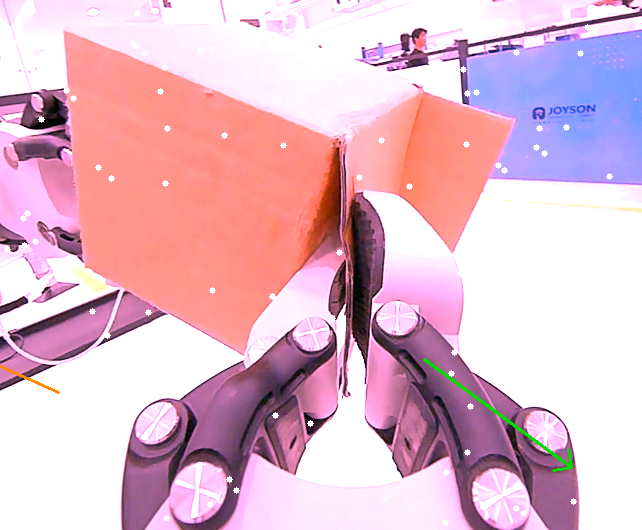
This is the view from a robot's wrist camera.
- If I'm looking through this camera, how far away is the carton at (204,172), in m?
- about 0.117 metres
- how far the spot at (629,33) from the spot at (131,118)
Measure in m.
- about 2.746 metres
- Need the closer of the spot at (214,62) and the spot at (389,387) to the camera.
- the spot at (389,387)
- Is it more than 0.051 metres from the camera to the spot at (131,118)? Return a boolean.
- true
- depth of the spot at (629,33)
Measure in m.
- about 1.912 metres
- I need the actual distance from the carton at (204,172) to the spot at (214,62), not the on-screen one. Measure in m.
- about 0.032 metres
